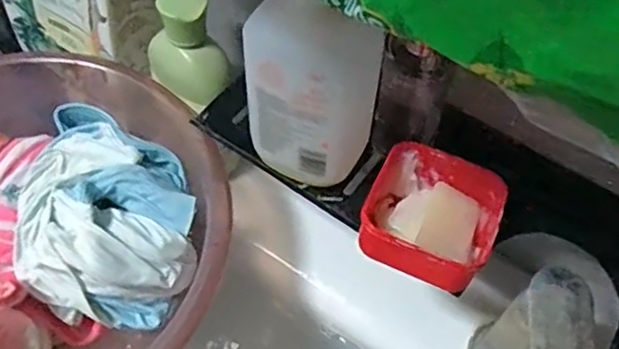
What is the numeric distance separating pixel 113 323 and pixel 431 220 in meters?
0.27

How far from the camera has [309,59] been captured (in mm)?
365

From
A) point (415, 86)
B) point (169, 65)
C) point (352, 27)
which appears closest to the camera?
point (352, 27)

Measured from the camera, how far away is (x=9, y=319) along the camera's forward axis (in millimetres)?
442

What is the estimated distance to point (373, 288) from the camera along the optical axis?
61.8cm

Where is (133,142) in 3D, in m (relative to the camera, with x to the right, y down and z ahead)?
(-0.154, -0.028, 0.531)

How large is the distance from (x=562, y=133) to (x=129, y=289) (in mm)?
370

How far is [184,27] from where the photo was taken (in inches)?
19.10

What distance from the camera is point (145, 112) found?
2.266 feet

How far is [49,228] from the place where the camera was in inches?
18.36

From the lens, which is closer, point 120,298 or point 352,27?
point 352,27

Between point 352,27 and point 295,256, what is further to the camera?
point 295,256

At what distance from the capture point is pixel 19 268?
1.571ft

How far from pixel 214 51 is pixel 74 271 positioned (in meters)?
0.22

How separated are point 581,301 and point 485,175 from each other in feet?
0.34

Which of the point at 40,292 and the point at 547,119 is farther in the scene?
the point at 40,292

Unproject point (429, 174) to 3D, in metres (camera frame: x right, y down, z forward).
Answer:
(0.091, 0.000, 0.456)

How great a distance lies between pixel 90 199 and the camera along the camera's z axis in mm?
474

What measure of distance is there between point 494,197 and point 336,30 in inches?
6.77

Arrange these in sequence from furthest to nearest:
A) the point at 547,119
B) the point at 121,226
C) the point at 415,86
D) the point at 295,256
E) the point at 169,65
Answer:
the point at 295,256
the point at 169,65
the point at 121,226
the point at 415,86
the point at 547,119

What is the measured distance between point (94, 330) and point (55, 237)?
97 millimetres

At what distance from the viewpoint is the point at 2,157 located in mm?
567

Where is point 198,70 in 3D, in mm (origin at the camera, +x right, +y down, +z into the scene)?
(-99, -93, 540)
